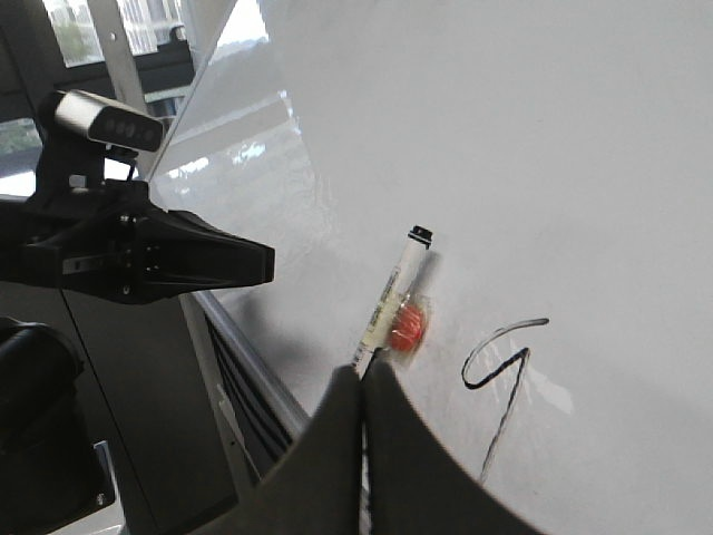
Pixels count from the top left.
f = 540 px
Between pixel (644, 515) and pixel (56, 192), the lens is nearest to pixel (644, 515).
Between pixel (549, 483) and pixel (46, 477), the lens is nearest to pixel (549, 483).
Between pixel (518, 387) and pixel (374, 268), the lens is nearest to pixel (518, 387).
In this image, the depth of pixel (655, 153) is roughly 10.5 inches.
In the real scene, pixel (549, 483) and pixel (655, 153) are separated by 6.5 inches, point to point.
